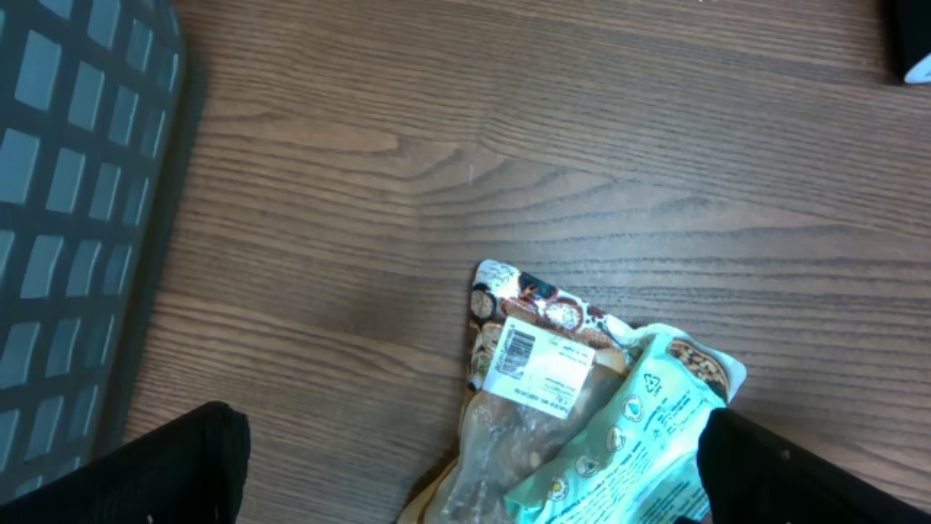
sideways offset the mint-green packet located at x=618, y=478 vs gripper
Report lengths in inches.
2.8 in to the right

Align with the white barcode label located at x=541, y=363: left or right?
right

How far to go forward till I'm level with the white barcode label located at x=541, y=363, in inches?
4.8 in

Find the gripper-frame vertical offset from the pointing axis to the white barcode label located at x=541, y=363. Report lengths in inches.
3.1 in down

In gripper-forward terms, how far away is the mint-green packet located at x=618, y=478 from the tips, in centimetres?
8.2 cm

